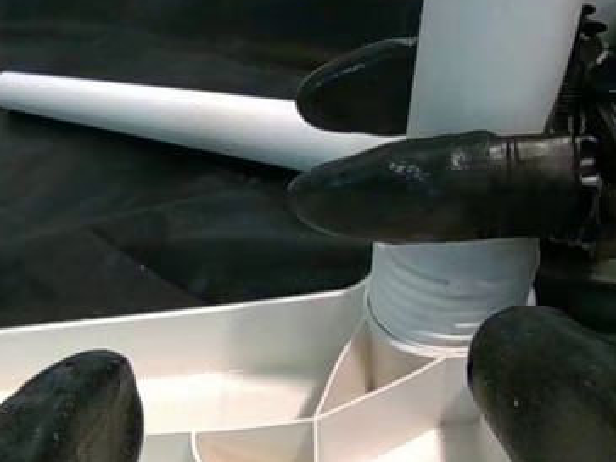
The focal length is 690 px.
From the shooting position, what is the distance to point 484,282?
19.9 cm

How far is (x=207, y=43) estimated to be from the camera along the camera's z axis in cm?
44.8

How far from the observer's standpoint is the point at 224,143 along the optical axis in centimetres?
34.6

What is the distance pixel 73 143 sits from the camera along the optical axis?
0.388 meters

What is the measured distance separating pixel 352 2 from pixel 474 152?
0.302 metres

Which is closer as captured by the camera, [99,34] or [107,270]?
[107,270]

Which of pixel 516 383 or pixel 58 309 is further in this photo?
pixel 58 309

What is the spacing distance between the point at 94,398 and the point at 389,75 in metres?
0.160

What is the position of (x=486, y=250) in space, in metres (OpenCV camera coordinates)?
(0.048, 0.006, 0.191)

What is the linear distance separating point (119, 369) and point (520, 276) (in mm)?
140

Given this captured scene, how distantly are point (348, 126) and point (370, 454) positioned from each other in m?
0.105

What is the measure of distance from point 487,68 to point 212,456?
128 mm

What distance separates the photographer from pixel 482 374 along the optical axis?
0.102 meters

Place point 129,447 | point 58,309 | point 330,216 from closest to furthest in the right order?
point 129,447 → point 330,216 → point 58,309

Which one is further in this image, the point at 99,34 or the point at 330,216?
the point at 99,34

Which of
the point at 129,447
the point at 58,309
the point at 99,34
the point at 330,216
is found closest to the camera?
the point at 129,447

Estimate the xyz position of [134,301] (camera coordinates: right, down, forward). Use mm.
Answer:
(-72, 29, 282)

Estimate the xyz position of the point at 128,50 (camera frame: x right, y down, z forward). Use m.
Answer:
(-0.119, -0.119, 0.457)

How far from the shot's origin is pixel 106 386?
0.281 ft

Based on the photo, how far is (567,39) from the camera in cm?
16.9

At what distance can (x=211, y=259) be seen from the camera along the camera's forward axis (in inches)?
11.81

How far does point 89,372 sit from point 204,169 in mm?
276

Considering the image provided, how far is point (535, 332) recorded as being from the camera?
0.091 meters
